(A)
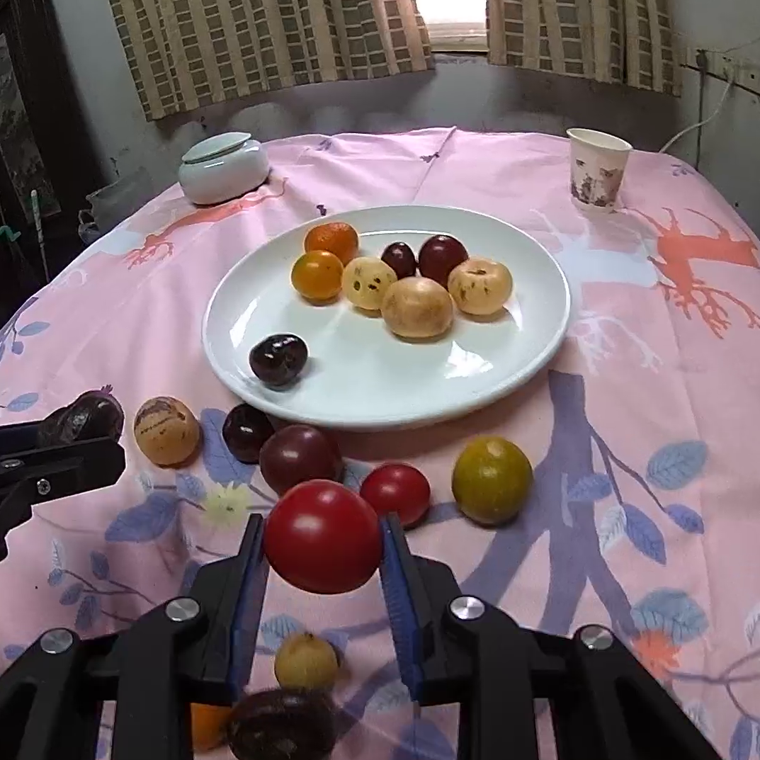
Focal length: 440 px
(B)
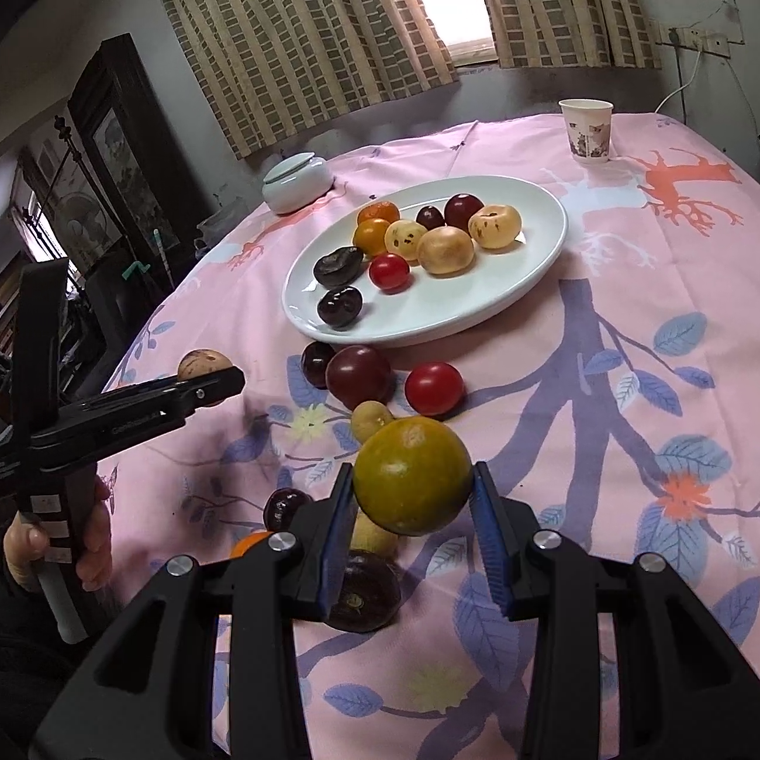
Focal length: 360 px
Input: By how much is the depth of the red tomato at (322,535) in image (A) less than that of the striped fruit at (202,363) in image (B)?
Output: 9.8 cm
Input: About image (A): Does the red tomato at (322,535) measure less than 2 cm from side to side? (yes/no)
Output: no
